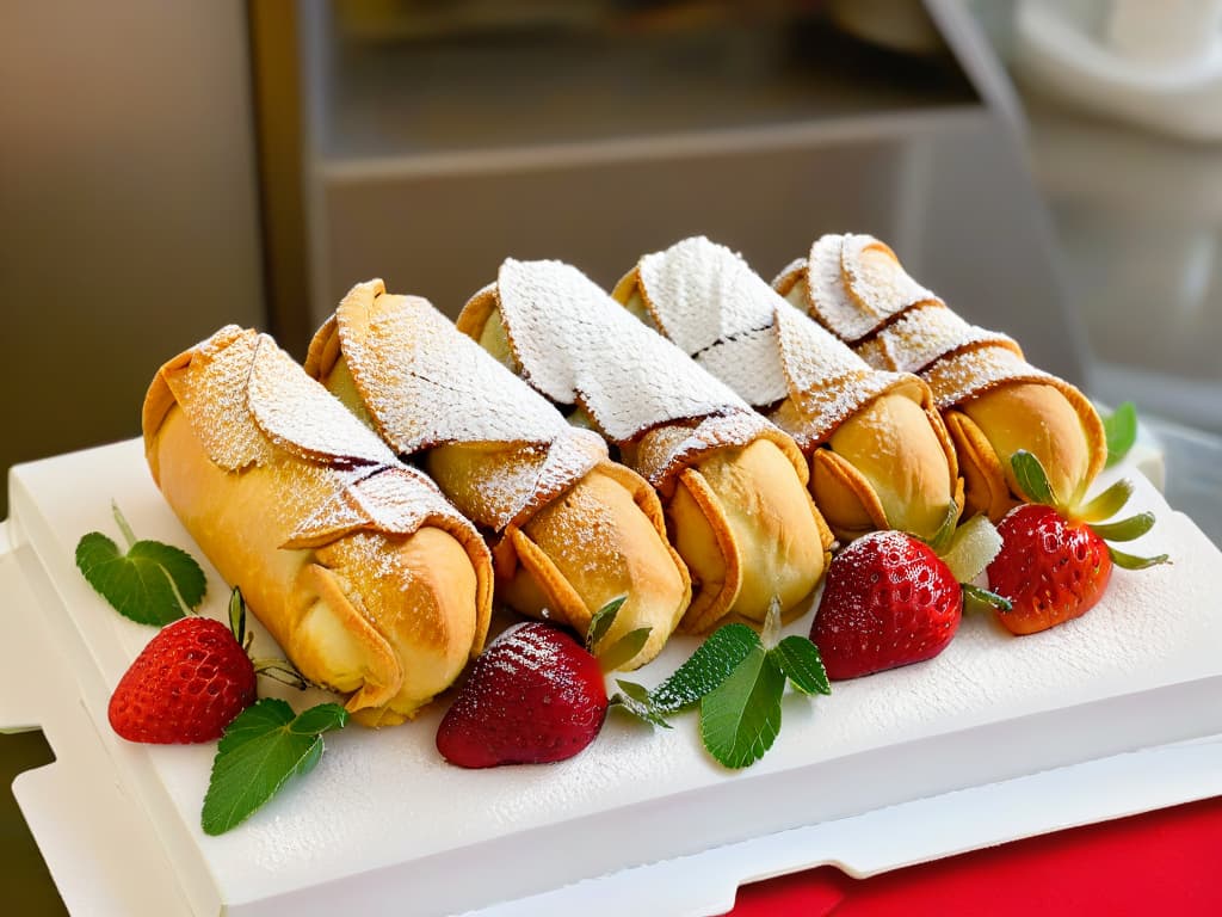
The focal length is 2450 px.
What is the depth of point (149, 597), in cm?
59.8
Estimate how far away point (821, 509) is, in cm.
60.7
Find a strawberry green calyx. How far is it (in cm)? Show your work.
Location: (1091, 511)
Opposite edges: (1012, 462), (1168, 559)
Apparent size = √((1168 - 1012)² + (559 - 462)²) = 184 px
Real size ≈ 4.6 cm
Distance = focal length · real size / apparent size = 2450 · 4.6 / 184 = 61.2 cm
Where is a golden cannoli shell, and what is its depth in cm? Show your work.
Location: (323, 571)
Opposite edges: (148, 406), (460, 670)
Apparent size = √((460 - 148)² + (670 - 406)²) = 409 px
Real size ≈ 9.3 cm
Distance = focal length · real size / apparent size = 2450 · 9.3 / 409 = 55.7 cm
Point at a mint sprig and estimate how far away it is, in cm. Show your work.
Location: (734, 689)
Opposite edges: (624, 708), (820, 662)
Apparent size = √((820 - 624)² + (708 - 662)²) = 201 px
Real size ≈ 4.7 cm
Distance = focal length · real size / apparent size = 2450 · 4.7 / 201 = 57.3 cm
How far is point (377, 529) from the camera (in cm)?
55.2
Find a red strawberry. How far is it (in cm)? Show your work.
Location: (525, 702)
Opposite edges: (440, 751), (597, 660)
Apparent size = √((597 - 440)² + (751 - 660)²) = 181 px
Real size ≈ 4.1 cm
Distance = focal length · real size / apparent size = 2450 · 4.1 / 181 = 55.5 cm
